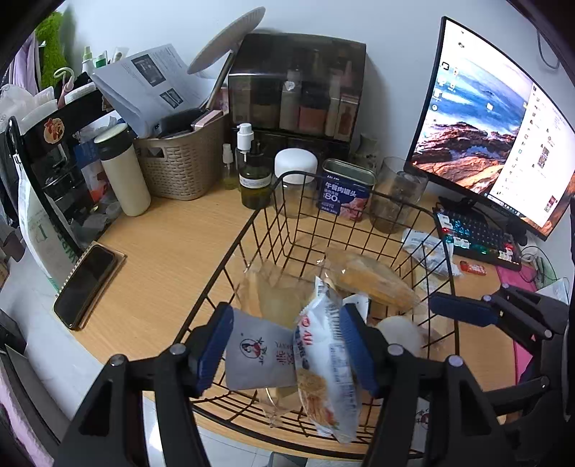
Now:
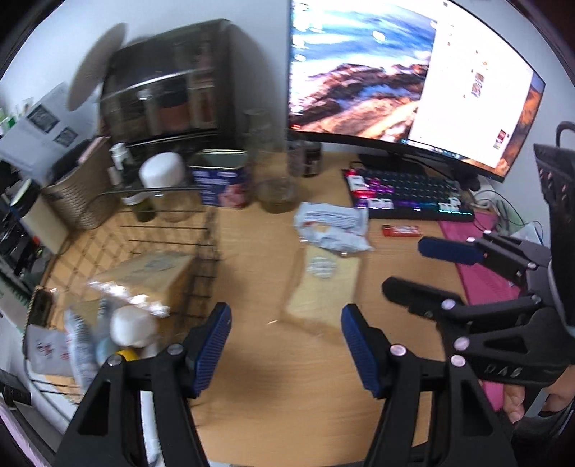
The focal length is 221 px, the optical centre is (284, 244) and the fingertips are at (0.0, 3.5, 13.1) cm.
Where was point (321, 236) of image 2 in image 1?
[431, 258]
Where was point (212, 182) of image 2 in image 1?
[340, 190]
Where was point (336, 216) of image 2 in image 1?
[435, 245]
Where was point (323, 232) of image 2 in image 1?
[432, 255]
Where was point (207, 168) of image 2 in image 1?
[341, 176]
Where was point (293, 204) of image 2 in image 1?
[399, 227]
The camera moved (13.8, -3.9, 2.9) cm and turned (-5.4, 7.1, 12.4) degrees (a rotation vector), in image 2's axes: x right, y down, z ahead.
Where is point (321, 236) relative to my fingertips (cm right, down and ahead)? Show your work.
Same point in image 1: (431, 258)
Lens distortion: too large to triangulate
Depth by eye ~ 28.1 cm
Right of the camera = (x - centre x) * depth / focal length = (321 - 284) * 28.1 / 221 = 4.7 cm
Down from the camera = (y - centre y) * depth / focal length = (236 - 244) * 28.1 / 221 = -1.0 cm
Offset = (right, down, depth) - fingertips = (4.7, -1.0, 28.1) - (0.0, 3.5, 13.1) = (4.7, -4.5, 15.0) cm
Would closing now pinch that exact spot? no
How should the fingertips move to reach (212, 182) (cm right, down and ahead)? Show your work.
Same point in image 1: (340, 190)
Lens distortion: too large to triangulate
Depth by eye ~ 32.4 cm
Right of the camera ~ -11.3 cm
Down from the camera ~ -9.7 cm
Offset = (right, down, depth) - fingertips = (-11.3, -9.7, 32.4) - (0.0, 3.5, 13.1) = (-11.3, -13.2, 19.3) cm
Would closing now pinch that exact spot? no
